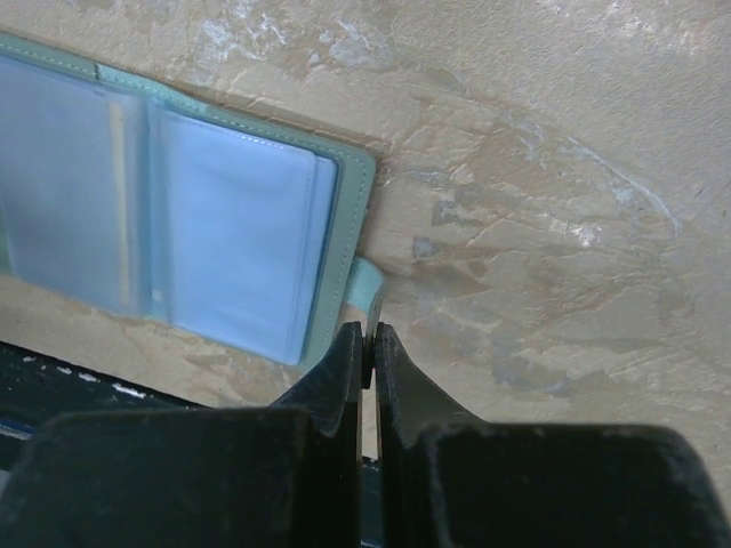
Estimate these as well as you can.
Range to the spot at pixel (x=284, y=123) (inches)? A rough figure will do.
The depth is 6 in.

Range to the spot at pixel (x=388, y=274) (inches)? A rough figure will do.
The depth is 7 in.

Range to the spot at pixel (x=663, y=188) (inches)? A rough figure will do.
The depth is 6 in.

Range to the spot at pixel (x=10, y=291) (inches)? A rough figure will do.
The depth is 9 in.

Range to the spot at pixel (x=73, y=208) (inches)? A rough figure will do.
The depth is 7 in.

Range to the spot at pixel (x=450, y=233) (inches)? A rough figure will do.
The depth is 6 in.

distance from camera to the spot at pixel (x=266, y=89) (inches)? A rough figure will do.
I'd estimate 6 in.

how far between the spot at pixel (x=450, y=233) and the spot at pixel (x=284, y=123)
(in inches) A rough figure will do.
It comes to 3 in.

